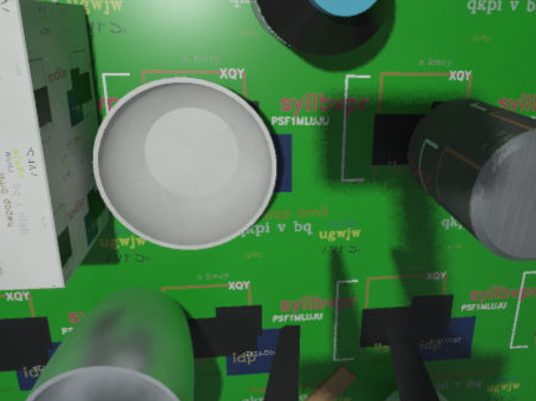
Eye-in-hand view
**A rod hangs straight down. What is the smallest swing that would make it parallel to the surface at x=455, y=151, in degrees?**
0

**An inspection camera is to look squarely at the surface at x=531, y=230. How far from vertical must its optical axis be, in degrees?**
0

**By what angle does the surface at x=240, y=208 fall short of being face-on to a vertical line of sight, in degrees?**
61

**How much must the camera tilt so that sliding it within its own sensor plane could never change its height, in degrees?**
20

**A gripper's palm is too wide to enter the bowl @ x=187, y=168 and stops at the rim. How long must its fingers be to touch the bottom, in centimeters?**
3.6

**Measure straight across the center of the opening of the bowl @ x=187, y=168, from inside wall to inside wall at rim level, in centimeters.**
10.1

